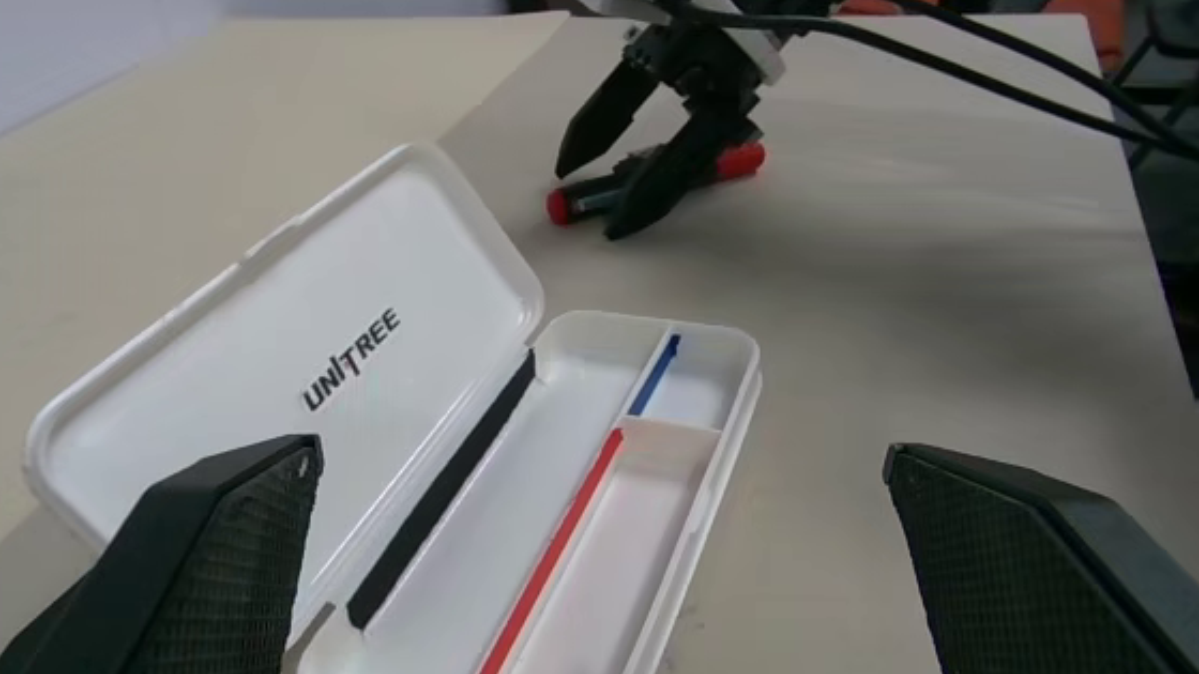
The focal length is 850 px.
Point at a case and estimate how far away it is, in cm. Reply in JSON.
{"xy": [519, 488], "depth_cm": 26.7}
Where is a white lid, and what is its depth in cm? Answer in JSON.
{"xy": [401, 268], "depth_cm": 25.9}
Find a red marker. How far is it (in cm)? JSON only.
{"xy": [581, 200], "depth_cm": 41.6}
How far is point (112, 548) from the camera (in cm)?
6.9
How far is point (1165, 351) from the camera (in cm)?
30.6
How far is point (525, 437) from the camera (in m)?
0.28
